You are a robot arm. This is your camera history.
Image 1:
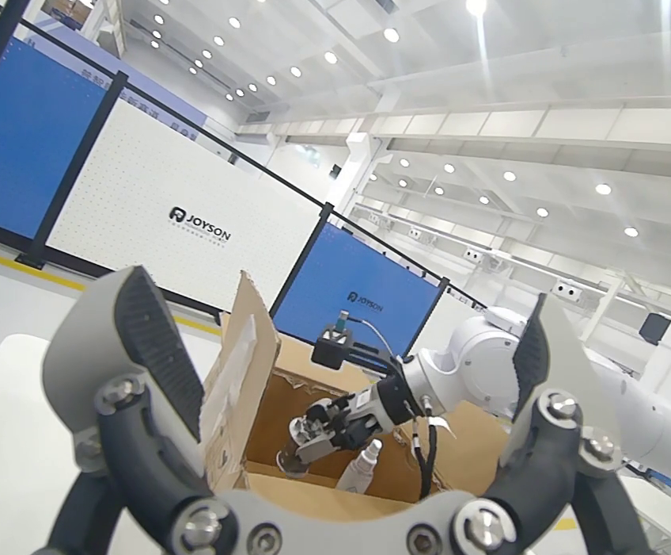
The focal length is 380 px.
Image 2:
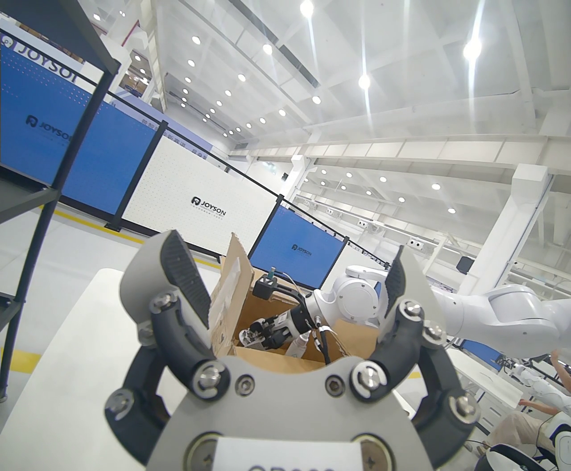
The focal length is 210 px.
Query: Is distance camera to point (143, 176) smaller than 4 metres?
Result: Yep
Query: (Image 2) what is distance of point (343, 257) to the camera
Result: About 3.74 metres
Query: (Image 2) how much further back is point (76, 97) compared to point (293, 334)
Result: About 1.22 metres
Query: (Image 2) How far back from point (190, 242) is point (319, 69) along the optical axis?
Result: About 3.82 metres
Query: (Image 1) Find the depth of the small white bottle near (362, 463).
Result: About 0.53 metres
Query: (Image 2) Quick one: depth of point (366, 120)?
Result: About 7.04 metres
